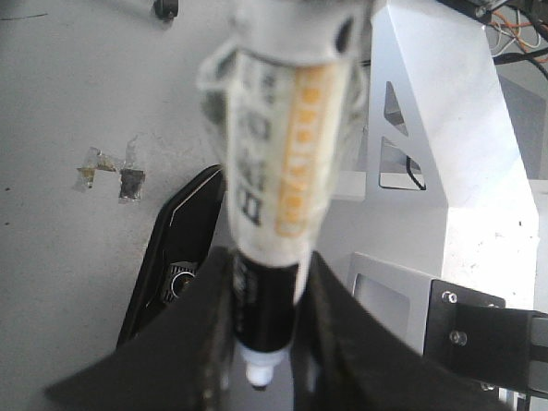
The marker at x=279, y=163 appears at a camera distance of 7.4 centimeters.
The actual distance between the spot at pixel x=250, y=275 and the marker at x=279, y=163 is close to 3.4 centimeters.
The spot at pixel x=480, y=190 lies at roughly 45.8 centimeters from the camera.
